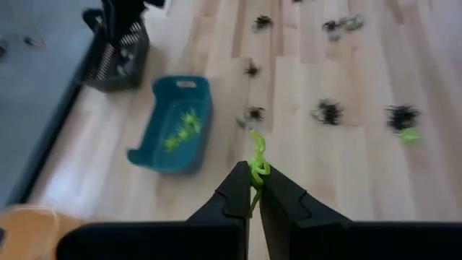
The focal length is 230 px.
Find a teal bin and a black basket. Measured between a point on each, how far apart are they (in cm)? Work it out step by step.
Teal bin: at (182, 91), depth ≈ 39.8 cm
Black basket: at (102, 81), depth ≈ 42.3 cm
Offset in the image plane ≈ 15.3 cm
Depth offset = 42.3 - 39.8 = 2.5 cm
Straight-line distance = sqrt(offset in the image plane^2 + depth offset^2) = sqrt(15.3^2 + 2.5^2) = 15.5 cm
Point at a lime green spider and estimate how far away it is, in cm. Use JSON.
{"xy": [172, 141], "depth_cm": 38.3}
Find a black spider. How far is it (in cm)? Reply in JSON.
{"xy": [403, 114], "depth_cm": 33.1}
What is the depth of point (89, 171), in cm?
39.6
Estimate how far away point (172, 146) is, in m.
0.379
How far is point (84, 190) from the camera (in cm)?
38.2
